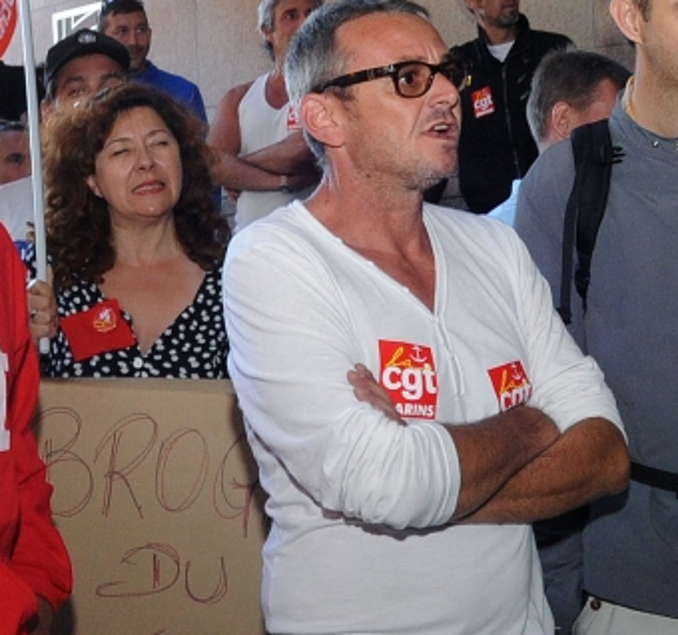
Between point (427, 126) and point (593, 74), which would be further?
point (593, 74)

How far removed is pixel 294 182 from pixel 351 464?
16.8ft

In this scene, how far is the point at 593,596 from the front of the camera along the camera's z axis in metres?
3.57

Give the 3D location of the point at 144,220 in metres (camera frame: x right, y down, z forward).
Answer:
(-0.55, -0.27, 4.43)

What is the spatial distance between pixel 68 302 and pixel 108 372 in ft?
0.91

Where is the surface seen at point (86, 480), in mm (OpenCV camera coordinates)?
(-587, 378, 3609)

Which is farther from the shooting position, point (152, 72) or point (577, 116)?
point (152, 72)

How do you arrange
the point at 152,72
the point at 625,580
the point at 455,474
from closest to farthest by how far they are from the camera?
the point at 455,474 → the point at 625,580 → the point at 152,72

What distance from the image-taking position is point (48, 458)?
366 cm

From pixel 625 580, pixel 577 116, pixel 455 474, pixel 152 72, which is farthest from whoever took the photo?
pixel 152 72

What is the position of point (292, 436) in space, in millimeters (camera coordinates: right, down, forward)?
(-79, 199, 2608)

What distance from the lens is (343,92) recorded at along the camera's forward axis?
9.60 feet

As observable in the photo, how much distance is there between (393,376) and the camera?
267cm

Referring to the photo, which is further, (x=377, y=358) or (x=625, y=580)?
(x=625, y=580)

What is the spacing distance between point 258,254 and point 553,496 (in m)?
0.67

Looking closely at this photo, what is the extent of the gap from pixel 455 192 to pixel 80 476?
18.0ft

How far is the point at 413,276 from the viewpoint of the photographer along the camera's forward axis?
9.31ft

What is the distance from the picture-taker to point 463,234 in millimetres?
3053

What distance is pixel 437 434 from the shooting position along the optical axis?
8.30 feet

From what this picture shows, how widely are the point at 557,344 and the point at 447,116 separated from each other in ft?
1.59

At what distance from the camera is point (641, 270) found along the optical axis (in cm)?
344

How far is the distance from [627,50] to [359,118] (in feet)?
18.4

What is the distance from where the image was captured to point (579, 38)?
8514 mm
